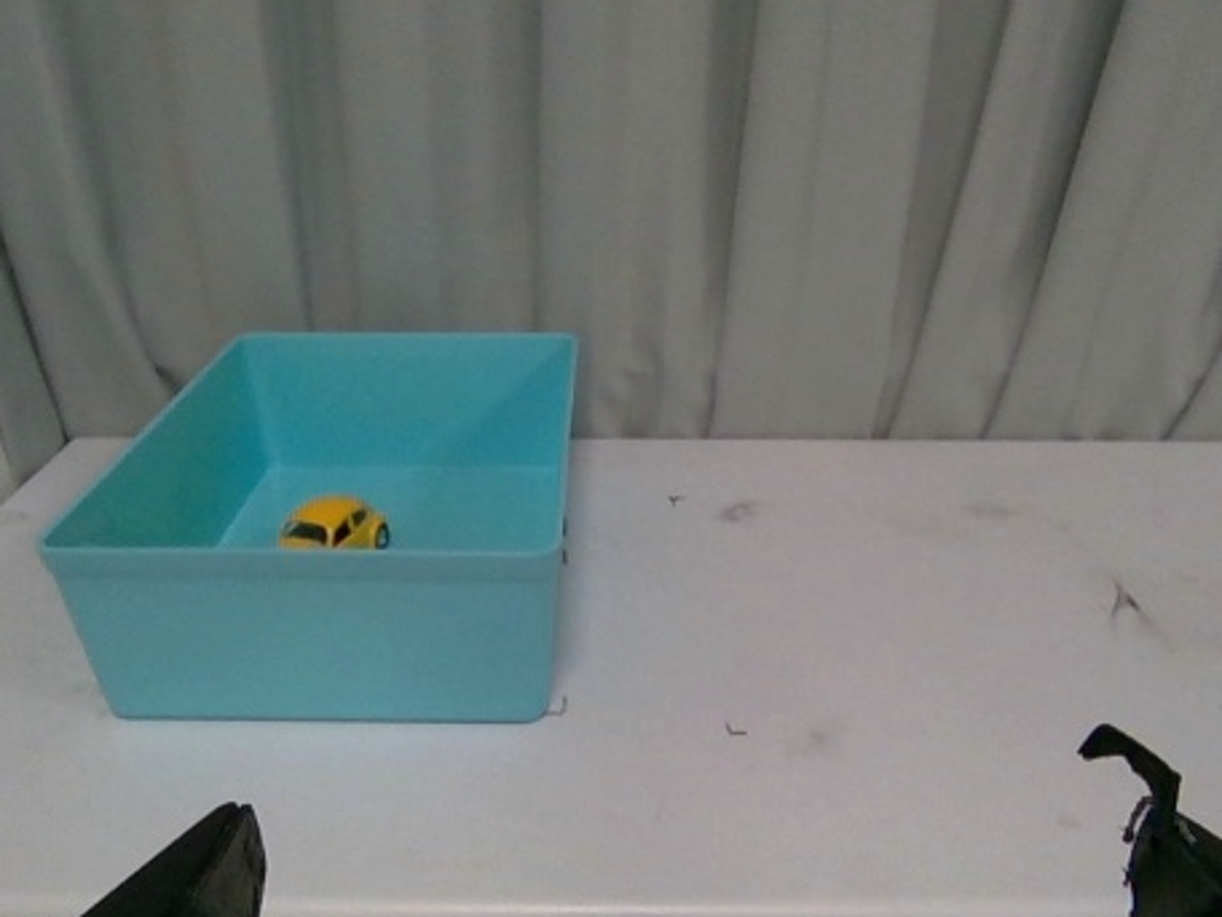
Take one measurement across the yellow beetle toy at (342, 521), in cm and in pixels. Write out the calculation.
Physical size ≈ 5.7 cm
Edges: (288, 521), (387, 521)
Apparent size = 387 - 288 = 99 px
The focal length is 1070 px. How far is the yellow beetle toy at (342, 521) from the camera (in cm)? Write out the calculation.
Depth = focal length × physical size / apparent size = 1070 × 5.7 / 99 = 61.6 cm
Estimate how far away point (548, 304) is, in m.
0.72
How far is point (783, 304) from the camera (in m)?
0.71
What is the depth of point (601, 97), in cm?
65.0
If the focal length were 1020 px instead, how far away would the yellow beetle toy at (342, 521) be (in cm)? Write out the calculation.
Depth = focal length × physical size / apparent size = 1020 × 5.7 / 99 = 58.7 cm
